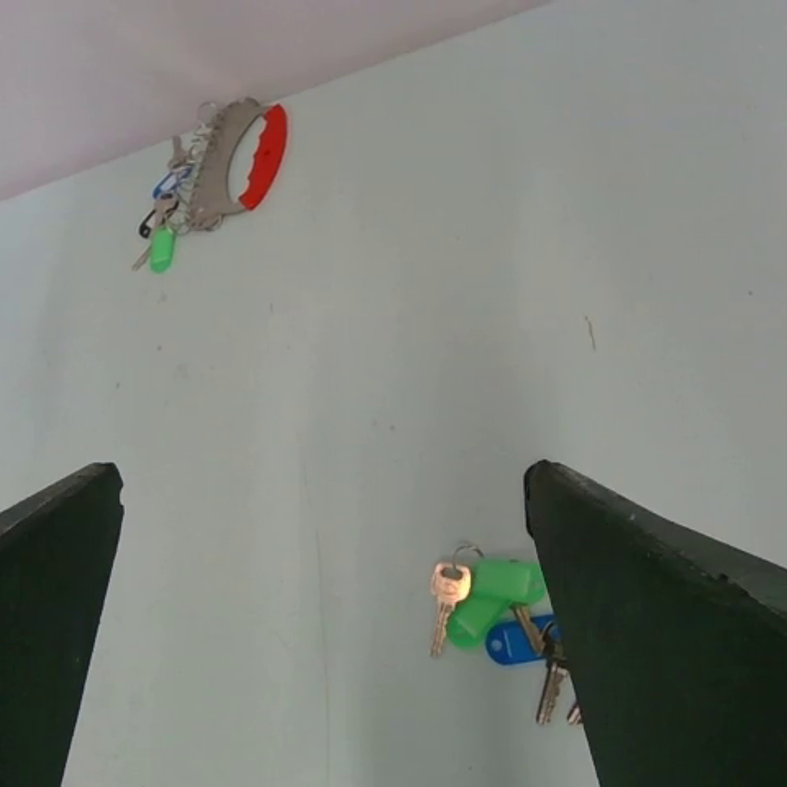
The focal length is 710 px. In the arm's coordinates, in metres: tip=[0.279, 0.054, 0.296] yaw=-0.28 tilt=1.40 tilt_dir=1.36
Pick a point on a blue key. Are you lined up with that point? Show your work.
Blue key: pixel (507, 643)
Spot straight below the gripper: (545, 661)
Error right in the image ~ -0.019 m
Error up in the image ~ 0.010 m
Image right, in the arm's axes = (cos(yaw), sin(yaw)) = (cos(-0.28), sin(-0.28)) = (0.961, -0.276)
Image up, in the arm's axes = (-sin(yaw), cos(yaw)) = (0.276, 0.961)
Move = error right * image right + error up * image up = -0.019 * (0.961, -0.276) + 0.010 * (0.276, 0.961) = (-0.015, 0.015) m
New position = tip + move = (0.279, 0.054) + (-0.015, 0.015) = (0.264, 0.069) m
Length of the move = sqrt((-0.015)**2 + 0.015**2) = 0.021 m
Lined up (within 0.02 m)? 0.021 >= 0.02, so no
